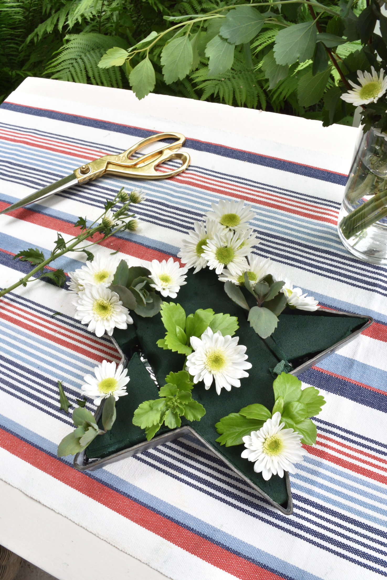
Comparing how far the small green leaf sprig at x=284, y=405 and the scissors handle at x=138, y=163 are from the camera, the farther is the scissors handle.
Relative to pixel x=12, y=189, pixel x=28, y=95 is further back by 10.1 cm.
The star-shaped metal form at x=252, y=390 appears at a camera distance of 42.3 cm.
The depth of pixel x=127, y=174 is 60.5 cm.
Pixel x=335, y=262 is at a depth of 52.9 cm.
